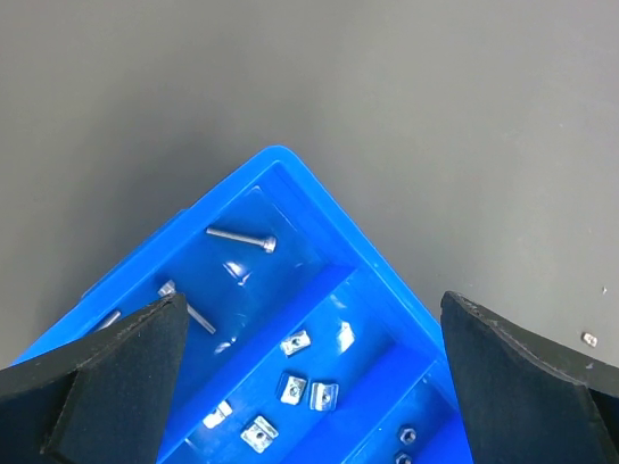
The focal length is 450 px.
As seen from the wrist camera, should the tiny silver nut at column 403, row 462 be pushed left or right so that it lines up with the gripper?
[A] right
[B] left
B
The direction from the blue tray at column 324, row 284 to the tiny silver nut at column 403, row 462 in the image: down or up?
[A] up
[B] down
B
